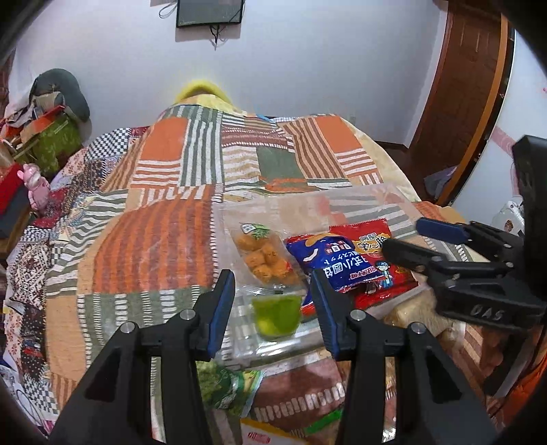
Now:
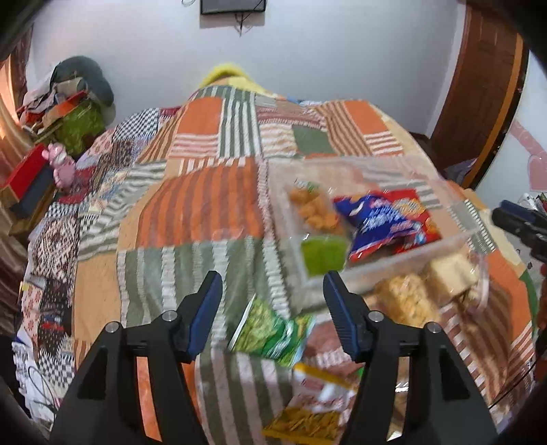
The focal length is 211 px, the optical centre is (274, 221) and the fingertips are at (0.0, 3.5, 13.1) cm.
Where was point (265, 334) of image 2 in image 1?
[211, 389]
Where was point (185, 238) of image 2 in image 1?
[136, 283]
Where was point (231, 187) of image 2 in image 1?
[182, 227]
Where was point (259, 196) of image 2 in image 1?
[210, 237]
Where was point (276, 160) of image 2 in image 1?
[236, 190]
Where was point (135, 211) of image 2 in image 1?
[92, 250]
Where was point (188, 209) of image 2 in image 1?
[140, 251]
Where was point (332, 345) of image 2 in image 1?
[282, 398]
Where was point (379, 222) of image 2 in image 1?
[337, 269]
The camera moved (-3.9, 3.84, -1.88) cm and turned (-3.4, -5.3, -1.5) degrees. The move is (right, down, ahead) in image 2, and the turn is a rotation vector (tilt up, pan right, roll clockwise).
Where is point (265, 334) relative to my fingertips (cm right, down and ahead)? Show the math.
In image 1: (211, 389)
Lens distortion: too large to triangulate
Estimated depth ≈ 17.0 cm
Right of the camera ≈ -0.7 cm
Down from the camera ≈ 10.2 cm
From the fingertips = (right, down, depth) − fingertips = (-0.7, 10.2, 17.0) − (0.0, 3.5, 13.1) = (-0.7, 6.7, 3.9) cm
Would closing now pinch that exact spot? no
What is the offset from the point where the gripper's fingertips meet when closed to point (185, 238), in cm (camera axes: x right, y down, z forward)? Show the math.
In image 1: (136, 283)
Lens distortion: too large to triangulate
Estimated depth ≈ 23.7 cm
Right of the camera ≈ -10.7 cm
Down from the camera ≈ 2.0 cm
From the fingertips = (right, down, depth) − fingertips = (-10.7, 2.0, 23.7) − (0.0, 3.5, 13.1) = (-10.7, -1.5, 10.6) cm
Would closing now pinch that exact spot? no
